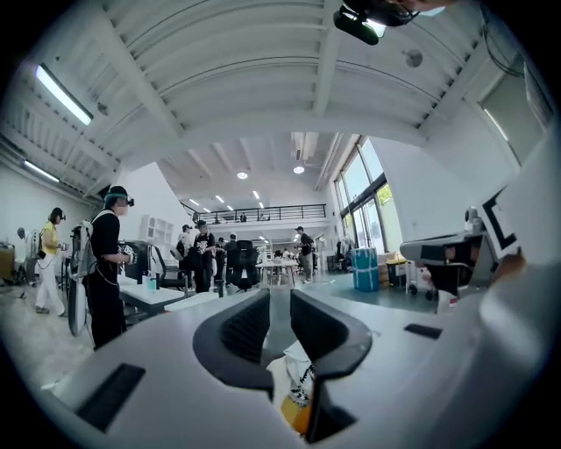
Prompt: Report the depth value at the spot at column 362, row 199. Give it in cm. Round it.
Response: Roughly 411 cm from the viewpoint.

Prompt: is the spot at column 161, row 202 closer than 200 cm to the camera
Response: no

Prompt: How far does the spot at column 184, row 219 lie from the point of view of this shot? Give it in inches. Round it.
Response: Around 180 in.

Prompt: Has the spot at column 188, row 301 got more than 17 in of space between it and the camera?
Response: yes

